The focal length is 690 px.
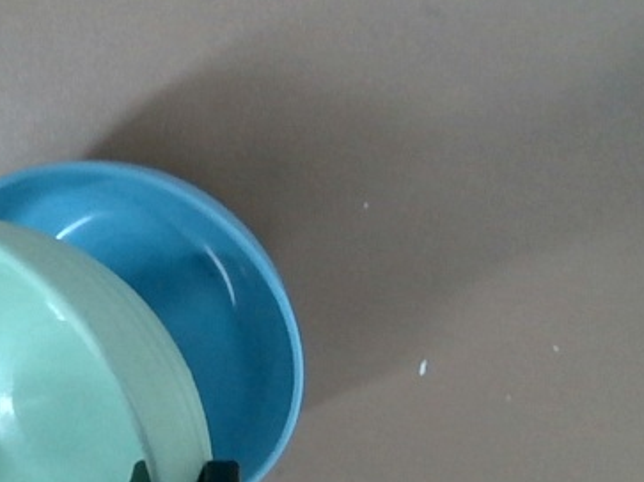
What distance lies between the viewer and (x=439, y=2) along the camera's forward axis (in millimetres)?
230

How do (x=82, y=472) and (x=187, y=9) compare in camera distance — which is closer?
(x=82, y=472)

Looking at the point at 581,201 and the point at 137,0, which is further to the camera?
the point at 581,201

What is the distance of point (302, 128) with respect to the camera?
244 mm

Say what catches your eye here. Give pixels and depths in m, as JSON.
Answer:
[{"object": "blue bowl", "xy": [210, 319], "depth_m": 0.245}]

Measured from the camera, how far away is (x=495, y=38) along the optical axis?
0.767 feet

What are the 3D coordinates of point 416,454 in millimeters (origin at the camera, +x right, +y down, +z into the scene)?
(38, 88, 288)

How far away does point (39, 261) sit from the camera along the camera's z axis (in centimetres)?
13.9

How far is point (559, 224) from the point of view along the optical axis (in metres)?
0.254

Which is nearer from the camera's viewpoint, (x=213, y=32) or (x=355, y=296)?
(x=213, y=32)

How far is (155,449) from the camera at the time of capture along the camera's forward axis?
13.2 cm

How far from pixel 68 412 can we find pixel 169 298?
58mm

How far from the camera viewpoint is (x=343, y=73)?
0.781ft

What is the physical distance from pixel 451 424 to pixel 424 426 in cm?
1.0

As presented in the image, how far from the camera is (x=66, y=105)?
0.788ft

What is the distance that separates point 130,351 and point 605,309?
0.621 ft

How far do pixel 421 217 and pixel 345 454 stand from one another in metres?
0.106

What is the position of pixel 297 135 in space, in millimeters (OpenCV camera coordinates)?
(-9, -37, 245)
